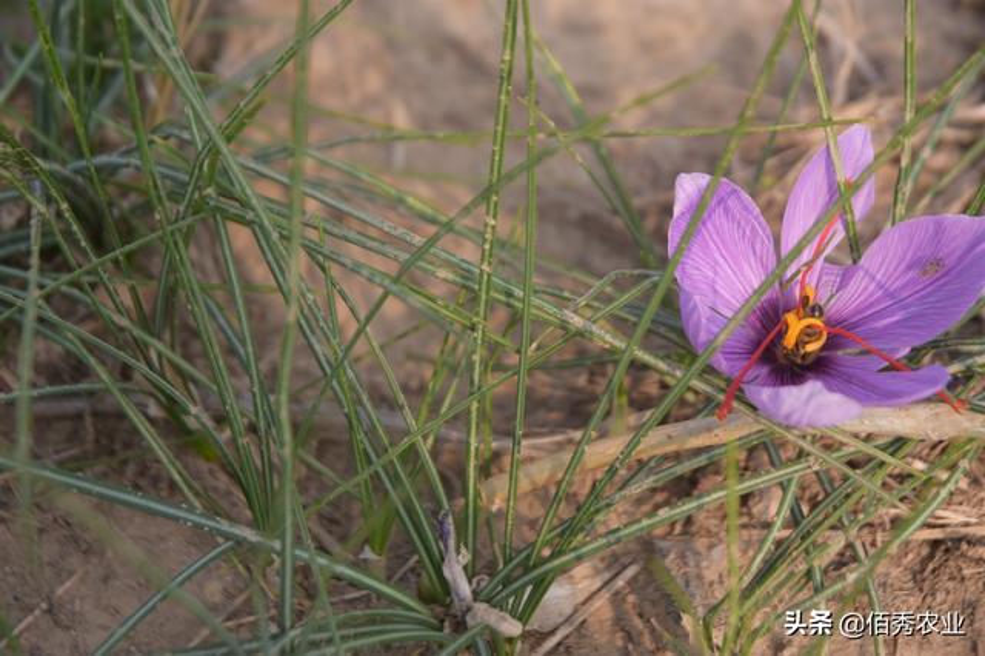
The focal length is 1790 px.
[request] I'm about to grab the flower center at pixel x=804, y=330. How wide is it in m? Reply in plain English.
[reply] For the flower center at pixel x=804, y=330, the width is 0.007 m.
[request] the depth at the red stigma thread at pixel x=896, y=365 in m? Reply in plain English.
[reply] The camera is separated from the red stigma thread at pixel x=896, y=365 by 0.262 m.
[request] Find the true width of the purple petal at pixel x=722, y=267. (in m) Reply in plain English.
[reply] Edge to edge, the purple petal at pixel x=722, y=267 spans 0.015 m.
[request] what depth is the purple petal at pixel x=722, y=267 at
(in m) Reply in plain English.
[reply] The distance from the camera to the purple petal at pixel x=722, y=267 is 0.272 m.
